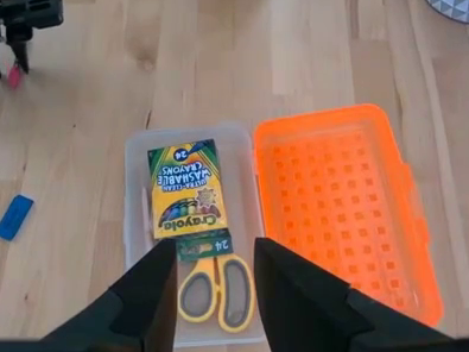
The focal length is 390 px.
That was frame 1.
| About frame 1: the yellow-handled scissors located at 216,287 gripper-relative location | 2.6 cm right / 16.4 cm down / 22.0 cm forward |
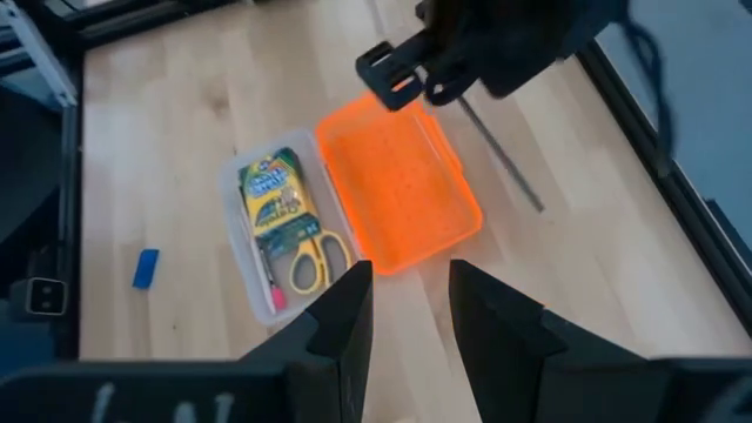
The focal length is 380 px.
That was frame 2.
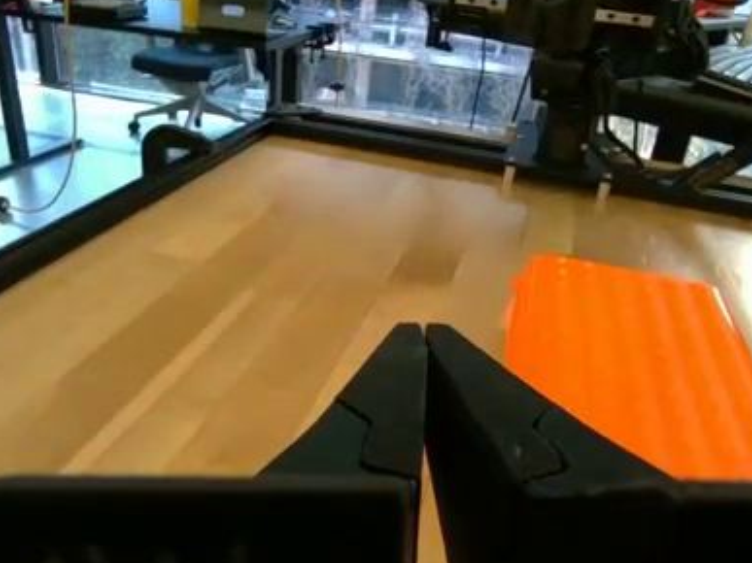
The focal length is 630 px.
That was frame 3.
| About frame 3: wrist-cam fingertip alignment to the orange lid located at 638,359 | 12.6 cm right / 10.6 cm down |
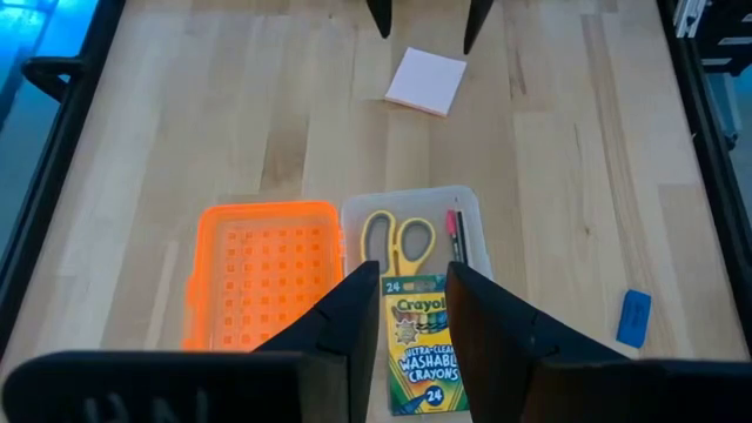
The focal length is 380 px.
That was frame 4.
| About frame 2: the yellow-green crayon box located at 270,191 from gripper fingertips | 36.8 cm |
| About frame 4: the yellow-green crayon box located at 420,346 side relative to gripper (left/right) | right |
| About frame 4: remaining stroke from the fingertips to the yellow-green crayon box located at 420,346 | 16.5 cm |
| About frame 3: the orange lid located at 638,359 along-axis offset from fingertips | 18.4 cm |
